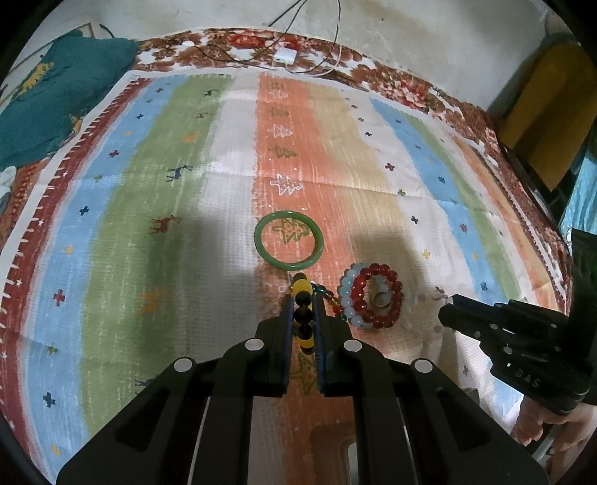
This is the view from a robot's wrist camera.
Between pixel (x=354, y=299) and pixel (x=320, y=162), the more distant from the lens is pixel (x=320, y=162).
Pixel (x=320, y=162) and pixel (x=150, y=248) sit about 26 centimetres from each other.
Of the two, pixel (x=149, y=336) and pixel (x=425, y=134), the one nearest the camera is pixel (x=149, y=336).
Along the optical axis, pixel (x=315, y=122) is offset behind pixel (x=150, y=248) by 20 centimetres.
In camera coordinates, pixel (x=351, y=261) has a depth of 25 centimetres.
